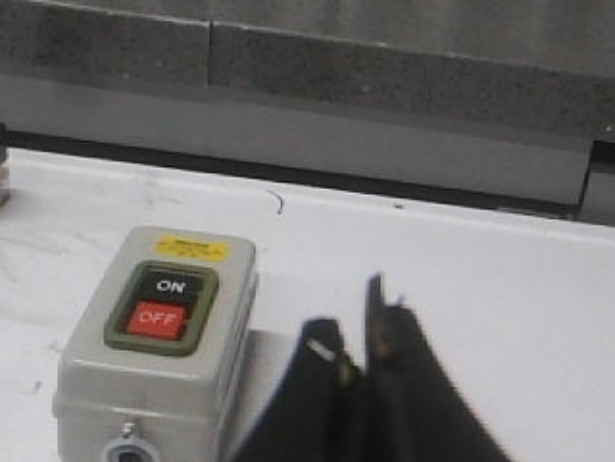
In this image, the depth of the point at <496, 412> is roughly 40.3 centimetres.
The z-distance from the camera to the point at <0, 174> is 50.0 centimetres.
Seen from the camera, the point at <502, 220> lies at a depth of 54.4 centimetres.
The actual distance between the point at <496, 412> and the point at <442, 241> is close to 13.7 centimetres.
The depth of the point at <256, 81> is 52.7 centimetres.
